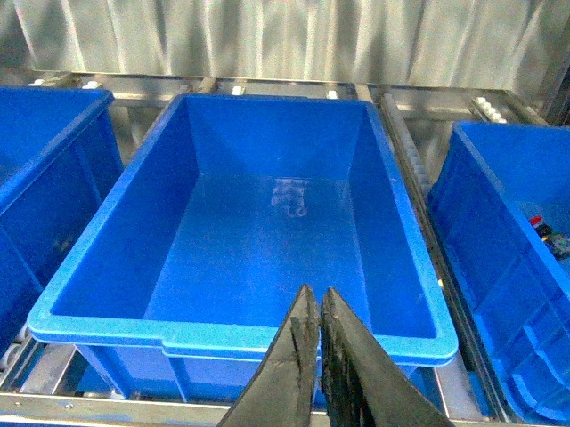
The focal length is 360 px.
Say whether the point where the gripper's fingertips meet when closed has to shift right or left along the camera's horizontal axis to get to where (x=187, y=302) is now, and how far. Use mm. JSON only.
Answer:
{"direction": "left", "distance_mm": 146}

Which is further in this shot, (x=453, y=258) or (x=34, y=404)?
(x=453, y=258)

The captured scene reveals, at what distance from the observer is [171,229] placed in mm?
588

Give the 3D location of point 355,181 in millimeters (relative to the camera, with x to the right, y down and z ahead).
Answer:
(135, -70, 677)

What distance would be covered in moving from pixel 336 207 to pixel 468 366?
34.8 centimetres

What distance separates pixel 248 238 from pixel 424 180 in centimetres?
35.6

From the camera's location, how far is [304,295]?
0.301 feet

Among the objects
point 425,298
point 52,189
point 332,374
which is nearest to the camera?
point 332,374

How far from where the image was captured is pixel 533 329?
37.1cm

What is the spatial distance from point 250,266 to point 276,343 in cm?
49.1

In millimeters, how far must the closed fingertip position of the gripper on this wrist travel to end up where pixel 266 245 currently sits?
500

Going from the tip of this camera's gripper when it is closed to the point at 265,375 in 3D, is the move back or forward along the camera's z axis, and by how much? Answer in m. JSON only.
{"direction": "back", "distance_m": 0.035}

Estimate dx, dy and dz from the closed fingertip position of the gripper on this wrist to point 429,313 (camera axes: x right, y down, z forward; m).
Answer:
(0.121, 0.064, 0.215)

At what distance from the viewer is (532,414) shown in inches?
14.31

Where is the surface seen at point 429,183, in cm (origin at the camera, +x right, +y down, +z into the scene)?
(27.8, -6.7, 68.0)

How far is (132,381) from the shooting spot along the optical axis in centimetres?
36.5

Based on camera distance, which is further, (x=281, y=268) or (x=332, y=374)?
(x=281, y=268)

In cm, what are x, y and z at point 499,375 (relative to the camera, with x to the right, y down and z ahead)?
(24.9, 18.3, 40.8)

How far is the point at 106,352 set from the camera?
1.045 feet

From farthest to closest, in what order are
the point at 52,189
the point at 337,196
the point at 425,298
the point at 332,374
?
1. the point at 337,196
2. the point at 52,189
3. the point at 425,298
4. the point at 332,374

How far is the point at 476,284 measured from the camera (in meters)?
0.481

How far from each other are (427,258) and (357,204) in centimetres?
29.1

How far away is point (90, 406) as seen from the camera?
14.63 inches

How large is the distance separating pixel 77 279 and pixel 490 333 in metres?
0.473

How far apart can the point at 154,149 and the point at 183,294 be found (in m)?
0.216

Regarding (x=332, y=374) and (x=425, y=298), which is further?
(x=425, y=298)

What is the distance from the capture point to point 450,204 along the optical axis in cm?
57.6
